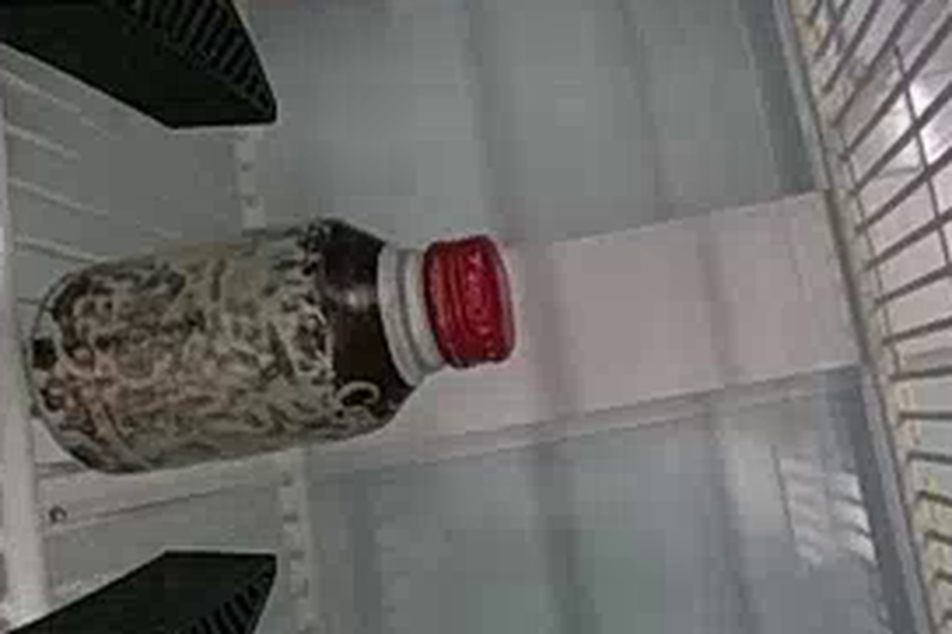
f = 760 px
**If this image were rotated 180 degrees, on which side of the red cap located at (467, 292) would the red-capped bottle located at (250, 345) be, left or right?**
Right

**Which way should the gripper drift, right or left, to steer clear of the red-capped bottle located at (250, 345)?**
Right

